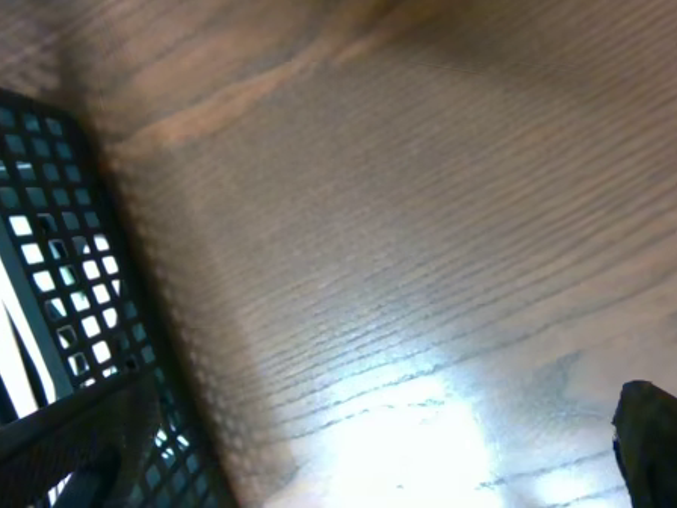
Q: fingertip offset to the black basket at pixel (15, 139) in gripper frame?
left: 16.2 cm / up: 2.0 cm / forward: 13.8 cm
